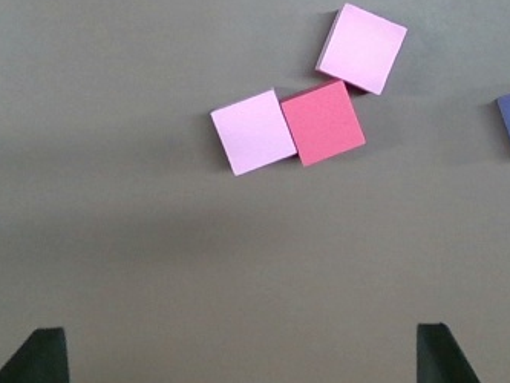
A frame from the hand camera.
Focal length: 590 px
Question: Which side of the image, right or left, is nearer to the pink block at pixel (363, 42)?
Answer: Right

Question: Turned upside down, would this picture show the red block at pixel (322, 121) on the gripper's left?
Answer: Yes

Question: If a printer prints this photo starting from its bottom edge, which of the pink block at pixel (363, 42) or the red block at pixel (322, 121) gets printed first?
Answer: The red block

